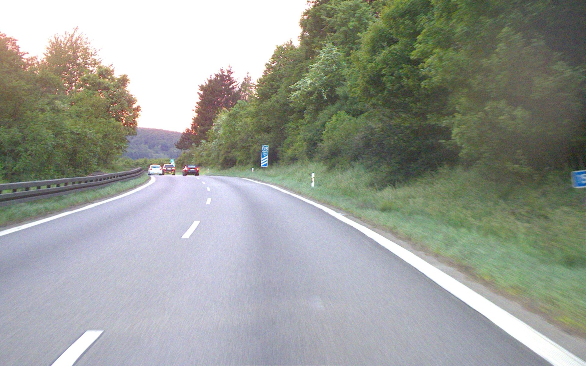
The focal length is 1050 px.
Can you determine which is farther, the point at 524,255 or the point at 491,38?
the point at 491,38

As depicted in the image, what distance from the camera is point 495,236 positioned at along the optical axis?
18.2 meters

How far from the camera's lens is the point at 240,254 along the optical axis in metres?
17.0

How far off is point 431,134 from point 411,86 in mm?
3060

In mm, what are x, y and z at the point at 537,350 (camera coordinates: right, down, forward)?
(1985, 1376, 8429)

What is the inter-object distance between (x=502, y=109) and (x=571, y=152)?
94.0 inches

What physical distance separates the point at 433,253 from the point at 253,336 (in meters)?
8.85

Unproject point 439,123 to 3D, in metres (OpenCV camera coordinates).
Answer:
(5.17, -1.92, 36.55)

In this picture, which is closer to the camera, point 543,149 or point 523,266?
point 523,266

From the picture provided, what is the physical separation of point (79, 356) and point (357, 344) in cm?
231

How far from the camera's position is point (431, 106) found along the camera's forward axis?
36365 mm

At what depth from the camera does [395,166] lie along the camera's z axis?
46044mm

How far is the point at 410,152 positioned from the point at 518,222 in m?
22.5

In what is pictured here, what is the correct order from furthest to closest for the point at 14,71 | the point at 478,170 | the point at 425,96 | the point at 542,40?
the point at 14,71 > the point at 425,96 > the point at 478,170 > the point at 542,40

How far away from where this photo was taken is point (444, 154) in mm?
38000

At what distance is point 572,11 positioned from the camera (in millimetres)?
23563

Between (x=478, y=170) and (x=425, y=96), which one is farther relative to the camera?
(x=425, y=96)

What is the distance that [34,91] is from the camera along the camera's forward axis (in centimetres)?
5789

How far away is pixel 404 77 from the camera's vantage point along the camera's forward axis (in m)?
37.4

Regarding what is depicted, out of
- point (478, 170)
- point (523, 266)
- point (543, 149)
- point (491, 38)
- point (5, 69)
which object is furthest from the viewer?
point (5, 69)

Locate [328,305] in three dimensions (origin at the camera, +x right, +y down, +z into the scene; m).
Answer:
(0.40, 1.31, 10.97)

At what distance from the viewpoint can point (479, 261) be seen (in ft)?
48.8

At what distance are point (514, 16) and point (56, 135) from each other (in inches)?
1458
